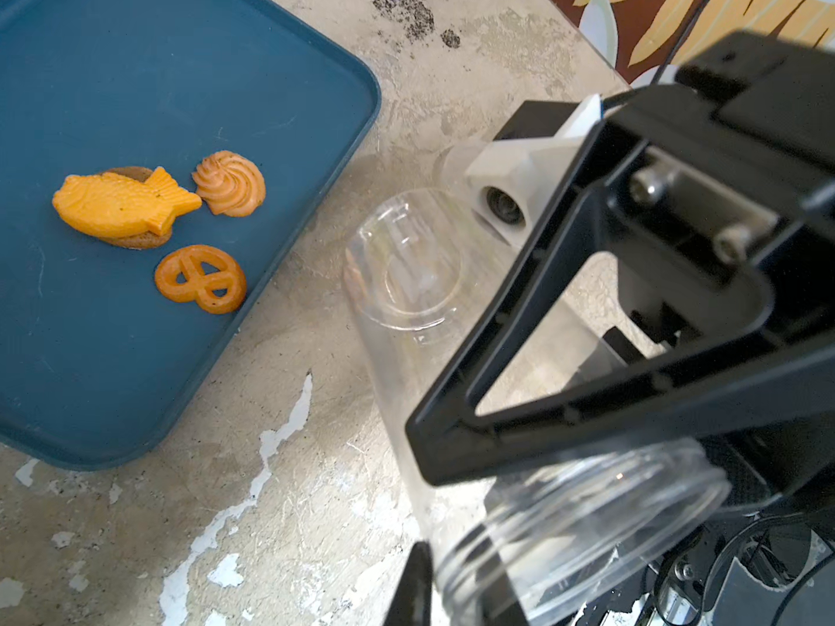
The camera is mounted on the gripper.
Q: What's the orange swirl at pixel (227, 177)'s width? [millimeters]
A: 37 mm or so.
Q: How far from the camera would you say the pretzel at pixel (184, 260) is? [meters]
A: Maybe 0.232 m.
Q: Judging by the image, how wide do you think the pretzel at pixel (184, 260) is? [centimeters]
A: About 3.3 cm, judging by the image.
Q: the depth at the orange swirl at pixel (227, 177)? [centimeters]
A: 24.5 cm or so.
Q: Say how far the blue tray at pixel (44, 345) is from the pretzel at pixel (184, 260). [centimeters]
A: That's roughly 7.9 cm.
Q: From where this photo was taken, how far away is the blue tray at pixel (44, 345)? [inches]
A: It's about 8.2 in away.
